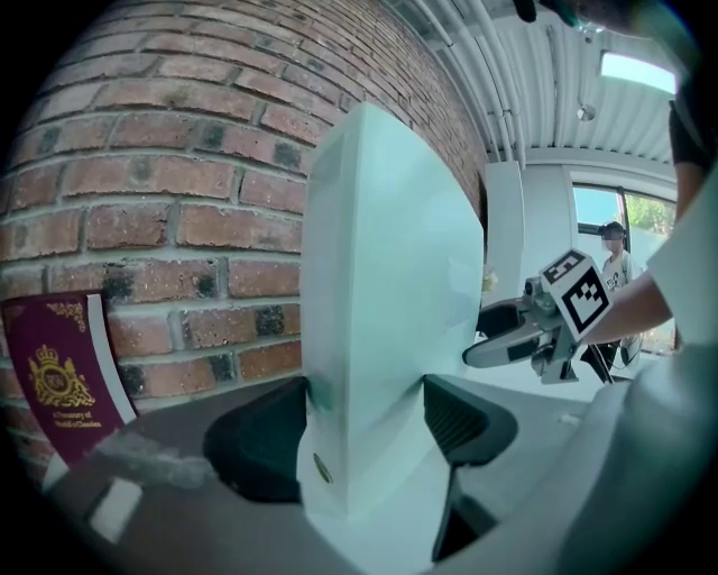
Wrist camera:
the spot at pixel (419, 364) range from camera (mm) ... 87
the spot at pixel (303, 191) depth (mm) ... 215
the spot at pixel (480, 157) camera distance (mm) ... 1123
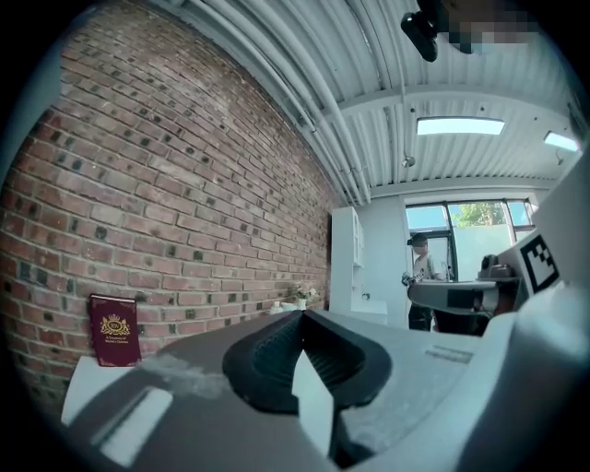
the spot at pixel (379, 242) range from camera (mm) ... 2312
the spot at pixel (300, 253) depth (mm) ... 1103
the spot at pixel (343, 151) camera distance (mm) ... 1519
